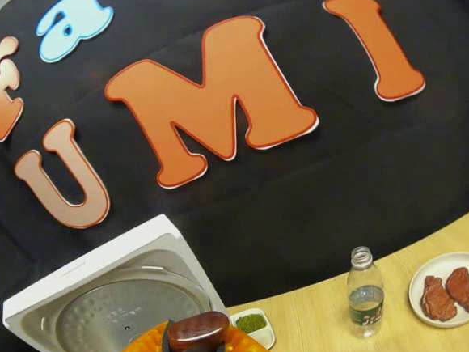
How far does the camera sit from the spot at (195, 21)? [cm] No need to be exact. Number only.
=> 45
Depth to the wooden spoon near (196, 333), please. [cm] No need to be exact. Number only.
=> 10
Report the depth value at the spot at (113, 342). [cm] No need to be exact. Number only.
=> 22
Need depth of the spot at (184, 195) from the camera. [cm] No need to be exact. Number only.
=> 56
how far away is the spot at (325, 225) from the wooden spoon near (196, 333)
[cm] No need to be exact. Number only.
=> 52
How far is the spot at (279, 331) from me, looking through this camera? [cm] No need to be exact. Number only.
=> 45
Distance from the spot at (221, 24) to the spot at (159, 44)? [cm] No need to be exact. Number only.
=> 14
